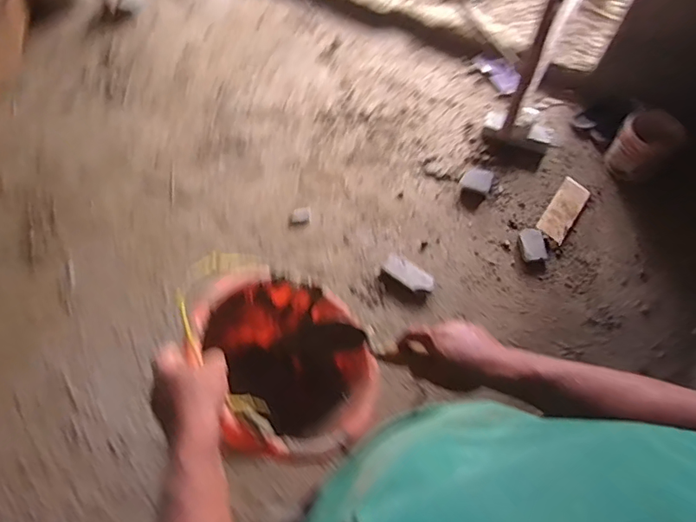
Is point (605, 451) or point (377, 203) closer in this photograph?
point (605, 451)

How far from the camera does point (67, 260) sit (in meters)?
1.685

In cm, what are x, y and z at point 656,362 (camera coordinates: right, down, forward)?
(91.5, 30.0, 146.2)

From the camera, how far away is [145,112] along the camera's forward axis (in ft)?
6.277

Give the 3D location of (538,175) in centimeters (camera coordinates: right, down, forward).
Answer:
(69.1, -31.1, 177.0)

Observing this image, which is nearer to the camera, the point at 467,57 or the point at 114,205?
the point at 114,205

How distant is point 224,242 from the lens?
1700 millimetres

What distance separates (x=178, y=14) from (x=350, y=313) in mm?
1955

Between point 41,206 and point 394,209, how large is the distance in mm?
1273

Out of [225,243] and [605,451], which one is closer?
[605,451]

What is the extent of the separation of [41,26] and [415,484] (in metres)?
2.538

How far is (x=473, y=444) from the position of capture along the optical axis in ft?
1.267

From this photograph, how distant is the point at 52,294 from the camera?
5.349ft

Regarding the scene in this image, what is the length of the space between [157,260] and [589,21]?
6.520 feet

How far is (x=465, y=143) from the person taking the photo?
185.4 cm

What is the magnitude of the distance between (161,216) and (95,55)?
0.889 m

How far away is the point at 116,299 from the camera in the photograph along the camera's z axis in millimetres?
1621

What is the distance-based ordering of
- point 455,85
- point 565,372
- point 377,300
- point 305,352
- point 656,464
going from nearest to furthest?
1. point 656,464
2. point 565,372
3. point 305,352
4. point 377,300
5. point 455,85

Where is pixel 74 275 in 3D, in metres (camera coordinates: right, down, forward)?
(-0.916, 0.048, 1.657)

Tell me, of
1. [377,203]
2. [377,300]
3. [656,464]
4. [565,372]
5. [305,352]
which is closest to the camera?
[656,464]

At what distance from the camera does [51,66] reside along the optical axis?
6.768 feet

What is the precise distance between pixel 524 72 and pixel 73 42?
1857mm

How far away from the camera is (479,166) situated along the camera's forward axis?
5.790 feet
